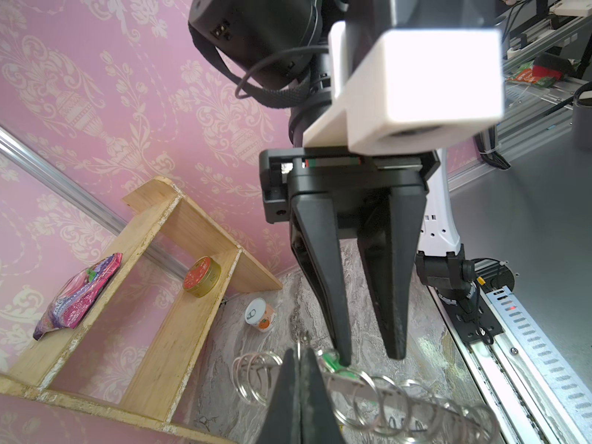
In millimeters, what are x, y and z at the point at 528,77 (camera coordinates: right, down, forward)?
(716, -417, 744)

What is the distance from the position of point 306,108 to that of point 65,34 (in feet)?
2.110

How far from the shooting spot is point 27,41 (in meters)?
0.508

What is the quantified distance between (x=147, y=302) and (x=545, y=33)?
1.562 metres

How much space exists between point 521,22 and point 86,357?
3.816ft

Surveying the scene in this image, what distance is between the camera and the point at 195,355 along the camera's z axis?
546 millimetres

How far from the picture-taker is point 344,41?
0.077 m

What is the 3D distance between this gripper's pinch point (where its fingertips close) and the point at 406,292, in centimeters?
6.4

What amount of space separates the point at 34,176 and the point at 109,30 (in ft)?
1.346

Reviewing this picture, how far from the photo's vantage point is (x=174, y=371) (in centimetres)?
54.4

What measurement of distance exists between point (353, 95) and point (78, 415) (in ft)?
2.590

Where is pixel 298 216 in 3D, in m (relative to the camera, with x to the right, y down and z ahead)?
(0.001, -0.003, 0.123)

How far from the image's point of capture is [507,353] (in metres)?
0.422

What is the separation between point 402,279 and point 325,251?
0.041m

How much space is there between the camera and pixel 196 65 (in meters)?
0.540

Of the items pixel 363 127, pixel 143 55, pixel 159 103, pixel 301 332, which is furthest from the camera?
pixel 301 332

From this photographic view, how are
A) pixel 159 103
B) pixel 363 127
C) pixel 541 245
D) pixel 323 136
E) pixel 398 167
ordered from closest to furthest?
pixel 363 127
pixel 323 136
pixel 398 167
pixel 541 245
pixel 159 103

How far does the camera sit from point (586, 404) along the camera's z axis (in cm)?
34.3

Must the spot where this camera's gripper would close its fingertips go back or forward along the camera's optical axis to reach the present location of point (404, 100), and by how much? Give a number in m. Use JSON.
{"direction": "back", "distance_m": 0.040}

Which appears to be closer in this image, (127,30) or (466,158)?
(127,30)

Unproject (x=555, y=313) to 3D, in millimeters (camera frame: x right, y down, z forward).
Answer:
(442, 145, 416)

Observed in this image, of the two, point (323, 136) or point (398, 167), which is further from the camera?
point (398, 167)

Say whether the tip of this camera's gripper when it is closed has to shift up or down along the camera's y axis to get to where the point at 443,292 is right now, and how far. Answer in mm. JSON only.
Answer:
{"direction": "down", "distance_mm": 83}

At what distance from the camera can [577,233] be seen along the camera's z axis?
18.24 inches

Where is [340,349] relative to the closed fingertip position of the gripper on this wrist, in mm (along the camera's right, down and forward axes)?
(21, 10, 30)

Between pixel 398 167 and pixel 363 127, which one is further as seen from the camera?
pixel 398 167

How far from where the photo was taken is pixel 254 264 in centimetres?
75.5
